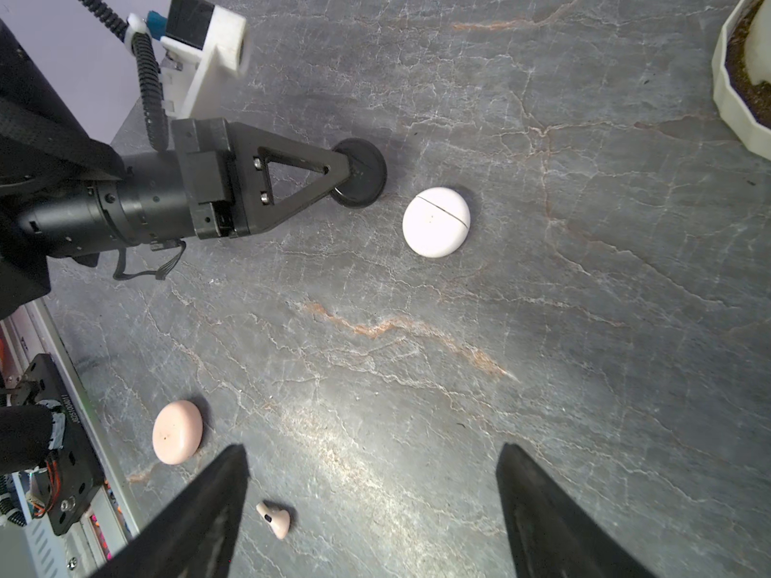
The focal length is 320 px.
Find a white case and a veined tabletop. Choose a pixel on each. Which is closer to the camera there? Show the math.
White case: at (435, 222), depth: about 23.3 cm
Veined tabletop: at (603, 351), depth: about 19.6 cm
Comparison: 19.6 < 23.3
Closer: veined tabletop
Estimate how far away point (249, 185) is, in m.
0.198
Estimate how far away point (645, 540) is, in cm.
17.1
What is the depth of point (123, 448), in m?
0.330
